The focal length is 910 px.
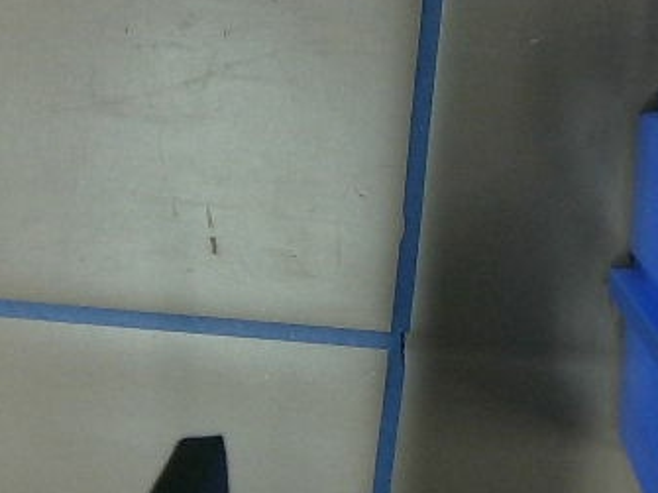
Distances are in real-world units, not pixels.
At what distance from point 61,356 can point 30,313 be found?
0.028 m

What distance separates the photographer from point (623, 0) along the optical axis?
42.7 centimetres

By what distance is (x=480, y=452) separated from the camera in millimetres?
500

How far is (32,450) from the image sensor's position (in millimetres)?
525

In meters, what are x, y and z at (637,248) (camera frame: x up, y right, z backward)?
(-0.001, 0.156, -0.450)

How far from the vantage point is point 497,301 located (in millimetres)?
476

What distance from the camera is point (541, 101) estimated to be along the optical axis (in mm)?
445

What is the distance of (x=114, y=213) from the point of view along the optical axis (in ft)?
1.583

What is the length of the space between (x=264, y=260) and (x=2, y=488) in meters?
0.198

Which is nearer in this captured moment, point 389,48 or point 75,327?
point 389,48

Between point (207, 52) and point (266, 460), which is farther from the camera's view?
point (266, 460)

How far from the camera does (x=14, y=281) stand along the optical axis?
49.8 centimetres

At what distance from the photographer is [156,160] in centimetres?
47.3

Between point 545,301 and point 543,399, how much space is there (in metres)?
0.055

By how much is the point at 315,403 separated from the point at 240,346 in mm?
51

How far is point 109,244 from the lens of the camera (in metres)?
0.488

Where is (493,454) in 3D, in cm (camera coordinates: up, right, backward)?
(-11.3, 9.0, -50.0)

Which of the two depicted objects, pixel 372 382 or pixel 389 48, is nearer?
pixel 389 48

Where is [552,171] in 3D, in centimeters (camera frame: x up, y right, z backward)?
(3.8, 11.4, -45.4)

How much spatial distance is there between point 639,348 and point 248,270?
203mm

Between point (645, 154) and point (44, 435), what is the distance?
1.156 feet
